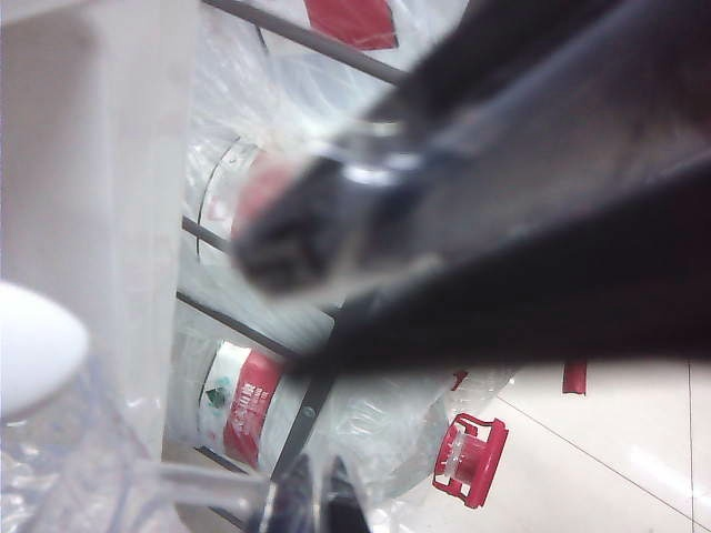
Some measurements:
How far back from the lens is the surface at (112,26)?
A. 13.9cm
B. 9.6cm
B.
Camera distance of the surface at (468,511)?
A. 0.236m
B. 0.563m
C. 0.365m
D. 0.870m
D.
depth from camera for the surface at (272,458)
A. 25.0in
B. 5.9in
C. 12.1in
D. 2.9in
A.
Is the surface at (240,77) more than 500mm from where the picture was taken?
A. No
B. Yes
A.
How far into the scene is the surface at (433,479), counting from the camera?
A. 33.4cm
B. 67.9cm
B.
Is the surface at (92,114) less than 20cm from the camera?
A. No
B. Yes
B.
